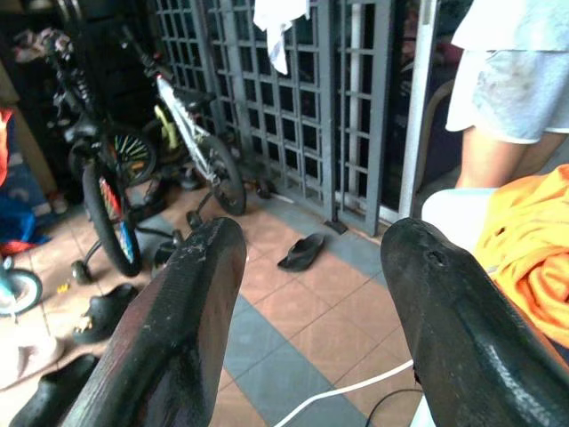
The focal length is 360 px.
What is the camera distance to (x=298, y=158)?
133.9 cm

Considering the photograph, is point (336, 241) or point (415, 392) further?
point (336, 241)

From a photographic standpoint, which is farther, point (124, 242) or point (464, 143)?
point (124, 242)

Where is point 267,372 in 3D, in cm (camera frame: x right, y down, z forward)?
(-5.2, 40.1, 89.9)

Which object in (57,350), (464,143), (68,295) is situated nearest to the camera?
(464,143)

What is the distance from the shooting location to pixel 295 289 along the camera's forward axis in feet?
3.529

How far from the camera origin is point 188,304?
0.061 m

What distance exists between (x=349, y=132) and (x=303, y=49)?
0.962 ft

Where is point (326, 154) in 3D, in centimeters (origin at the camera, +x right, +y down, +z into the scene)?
(12.8, -19.3, 118.6)

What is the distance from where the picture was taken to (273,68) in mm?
1253

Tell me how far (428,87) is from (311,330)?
2.485ft

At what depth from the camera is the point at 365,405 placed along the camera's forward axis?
0.828 meters

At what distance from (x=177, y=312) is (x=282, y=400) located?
0.901m

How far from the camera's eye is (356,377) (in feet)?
2.850

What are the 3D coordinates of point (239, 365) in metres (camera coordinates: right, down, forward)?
(-0.124, 0.391, 0.918)

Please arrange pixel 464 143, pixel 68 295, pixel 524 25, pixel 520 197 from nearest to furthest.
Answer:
pixel 520 197
pixel 524 25
pixel 464 143
pixel 68 295

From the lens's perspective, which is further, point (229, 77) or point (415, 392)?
point (229, 77)

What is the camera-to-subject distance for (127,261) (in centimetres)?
111.7

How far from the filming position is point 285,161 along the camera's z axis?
138.8 cm

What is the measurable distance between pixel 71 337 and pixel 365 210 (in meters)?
0.964

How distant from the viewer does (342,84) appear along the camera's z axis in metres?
1.087

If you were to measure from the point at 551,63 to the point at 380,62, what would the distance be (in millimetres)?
444

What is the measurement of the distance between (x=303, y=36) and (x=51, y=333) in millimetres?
1166
